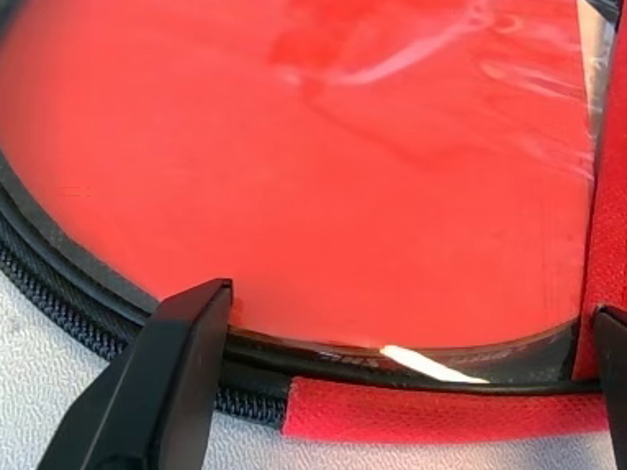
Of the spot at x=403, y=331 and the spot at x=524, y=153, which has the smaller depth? Comparing how far the spot at x=403, y=331 and the spot at x=524, y=153 are from the camera, the nearer is the spot at x=403, y=331.
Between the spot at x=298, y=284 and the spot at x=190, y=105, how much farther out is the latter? The extra depth of the spot at x=190, y=105 over the spot at x=298, y=284 is 2.4 cm.
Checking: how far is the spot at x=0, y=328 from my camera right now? Relative to the camera, the spot at x=0, y=328 sits at a depth of 13.6 cm.
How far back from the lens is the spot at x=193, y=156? In camera coordinates, the spot at x=193, y=156 has a depth of 14.3 cm.
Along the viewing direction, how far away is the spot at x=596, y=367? Measured from the camera, the spot at x=596, y=367 is 11.9 cm away.
